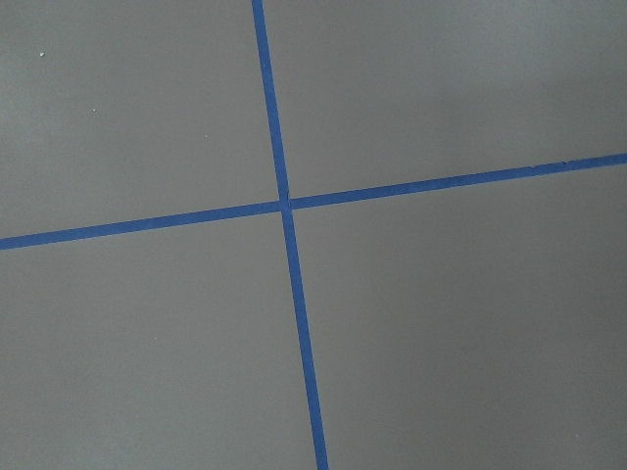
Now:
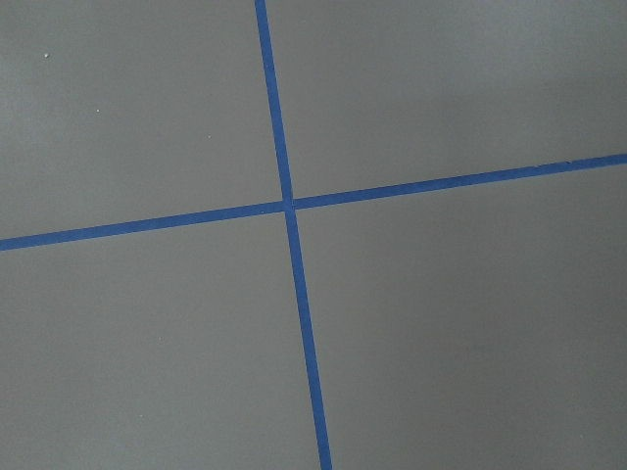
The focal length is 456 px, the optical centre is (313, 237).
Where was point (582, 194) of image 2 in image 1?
[579, 194]
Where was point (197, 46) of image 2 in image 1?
[194, 45]
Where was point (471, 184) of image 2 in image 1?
[468, 184]
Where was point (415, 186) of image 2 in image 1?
[412, 186]
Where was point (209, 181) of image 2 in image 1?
[205, 181]
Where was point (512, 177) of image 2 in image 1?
[509, 177]
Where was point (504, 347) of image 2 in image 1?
[500, 347]
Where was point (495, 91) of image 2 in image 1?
[492, 91]
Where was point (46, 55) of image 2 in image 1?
[42, 54]
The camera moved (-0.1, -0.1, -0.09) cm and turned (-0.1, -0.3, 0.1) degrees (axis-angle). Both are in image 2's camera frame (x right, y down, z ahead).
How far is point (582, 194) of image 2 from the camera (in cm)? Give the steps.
Match in image 1: (579, 194)
Lens distortion: small
Without the rotation = (579, 194) rotated by (0.1, 0.3, -0.1) degrees = (582, 193)
Disparity in y = 193 - 194 = -1 px, too small to triangulate
Depth by eye: about 42.2 cm
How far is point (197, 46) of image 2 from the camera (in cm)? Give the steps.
Match in image 1: (194, 45)
Lens distortion: small
Without the rotation = (194, 45) rotated by (0.1, 0.3, -0.1) degrees = (196, 45)
Disparity in x = 196 - 197 = -1 px, too small to triangulate
Depth by eye: about 41.6 cm
